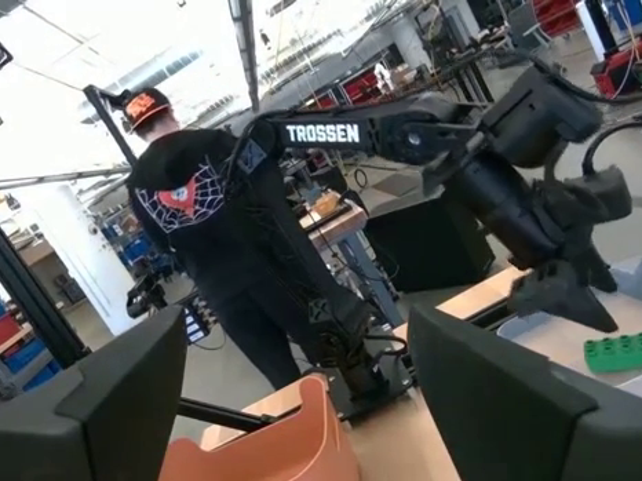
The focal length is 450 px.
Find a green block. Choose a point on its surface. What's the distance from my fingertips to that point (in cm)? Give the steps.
Where the fingertips would meet: at (304, 320), depth: about 10.9 cm
Green block: at (622, 350), depth: about 47.3 cm
Forward = object depth - fingertip depth = 47.3 - 10.9 = 36.4 cm
Right of the fingertips: about 37.7 cm
Down from the fingertips: about 9.6 cm
Straight-line distance = sqrt(forward^2 + right^2 + down^2) = sqrt(36.4^2 + 37.7^2 + 9.6^2) = 53.3 cm
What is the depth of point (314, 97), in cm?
500.5
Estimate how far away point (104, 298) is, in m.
4.683
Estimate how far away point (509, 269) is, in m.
0.778
